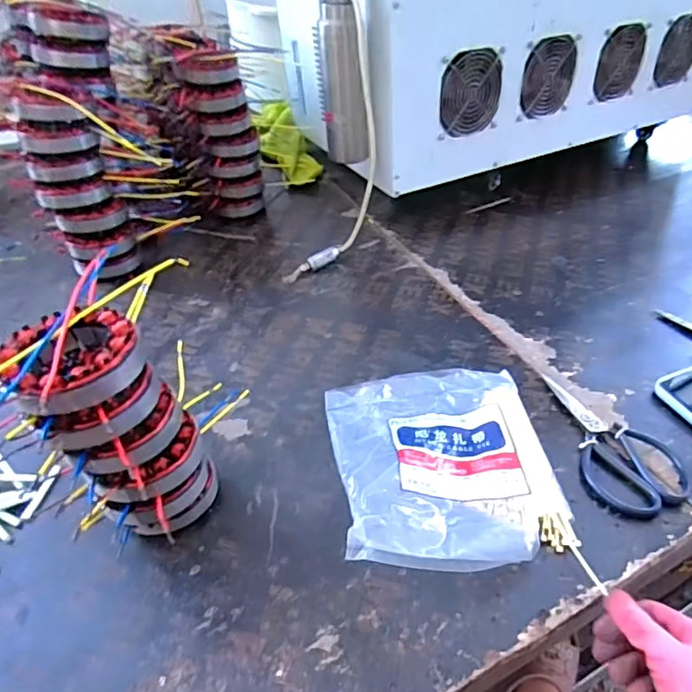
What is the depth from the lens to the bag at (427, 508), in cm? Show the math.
Edge pixels: (326, 392), (578, 543)
Physical size parallel to the image plane ≈ 27.3 cm
Size in the image = √((578 - 326)² + (543 - 392)²) = 294 px
Focal length ≈ 550 px
Depth = focal length · physical size / size in the image = 550 · 27.3 / 294 = 51.1 cm
